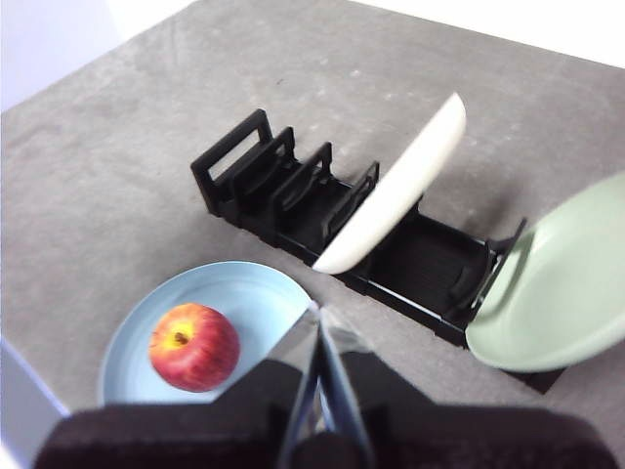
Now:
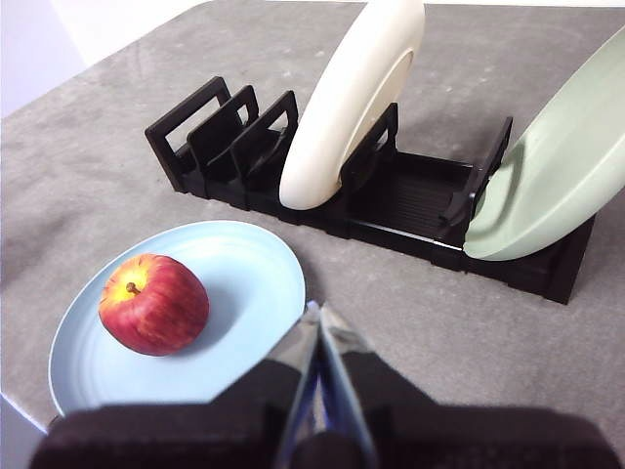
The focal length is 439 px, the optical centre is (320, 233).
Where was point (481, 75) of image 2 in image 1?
[507, 132]
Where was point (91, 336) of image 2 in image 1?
[133, 359]
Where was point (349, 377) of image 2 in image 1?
on the gripper
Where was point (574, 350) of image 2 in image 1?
hidden
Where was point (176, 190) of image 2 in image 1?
[210, 211]
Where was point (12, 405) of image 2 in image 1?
[64, 412]
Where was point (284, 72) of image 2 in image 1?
[319, 90]
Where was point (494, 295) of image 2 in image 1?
[485, 375]
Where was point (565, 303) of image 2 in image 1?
[543, 393]
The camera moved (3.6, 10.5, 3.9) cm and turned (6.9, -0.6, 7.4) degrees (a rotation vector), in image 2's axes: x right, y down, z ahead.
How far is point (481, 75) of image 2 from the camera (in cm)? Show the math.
Same point in image 1: (507, 132)
Lens distortion: small
With the camera's turn undone = (507, 132) rotated by (-6.9, 0.6, -7.4) degrees = (497, 163)
Shift in y = 163 − 75 = 88 px
Pixels from centre = 163 − 233 = -70 px
Depth = (focal length × move down − pixels from centre × move ahead) ÷ shift = (439 × 10.5 − (-70) × 3.9) ÷ 88 = (4609.5 − (-273)) ÷ 88 = 4882.5 ÷ 88 = 55.5 cm
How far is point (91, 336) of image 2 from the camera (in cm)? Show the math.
Same point in image 1: (133, 359)
Lens distortion: small
With the camera's turn undone = (133, 359) rotated by (-6.9, 0.6, -7.4) degrees = (152, 442)
Shift in y = 442 − 336 = 106 px
Pixels from centre = 442 − 233 = 209 px
Depth = (focal length × move down − pixels from centre × move ahead) ÷ shift = (439 × 10.5 − 209 × 3.9) ÷ 106 = (4609.5 − 815.1) ÷ 106 = 3794.4 ÷ 106 = 35.8 cm
